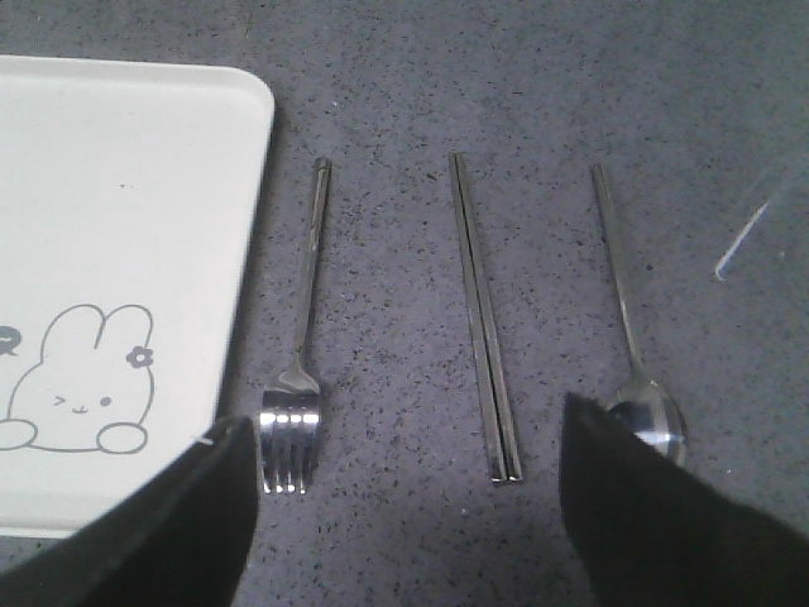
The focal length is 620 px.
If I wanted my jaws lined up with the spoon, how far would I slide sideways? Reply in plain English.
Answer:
About 104mm to the right.
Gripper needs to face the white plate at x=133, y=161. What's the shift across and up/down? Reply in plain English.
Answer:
Correction is 153mm to the left and 15mm up.
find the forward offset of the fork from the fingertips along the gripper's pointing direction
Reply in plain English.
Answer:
141mm.
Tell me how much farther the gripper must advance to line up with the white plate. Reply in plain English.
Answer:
Estimated 252mm.
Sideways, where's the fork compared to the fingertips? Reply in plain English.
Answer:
52mm to the left, more or less.
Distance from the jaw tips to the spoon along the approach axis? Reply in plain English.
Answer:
148mm in the pointing direction.
